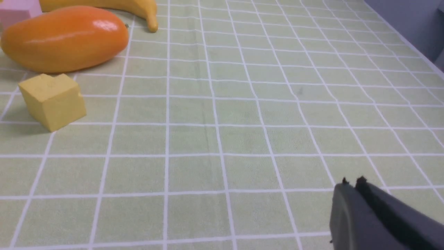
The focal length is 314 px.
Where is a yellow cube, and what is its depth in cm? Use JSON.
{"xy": [52, 101], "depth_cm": 26.1}
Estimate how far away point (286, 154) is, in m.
0.295
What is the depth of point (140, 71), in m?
0.361
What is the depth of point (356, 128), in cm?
33.7
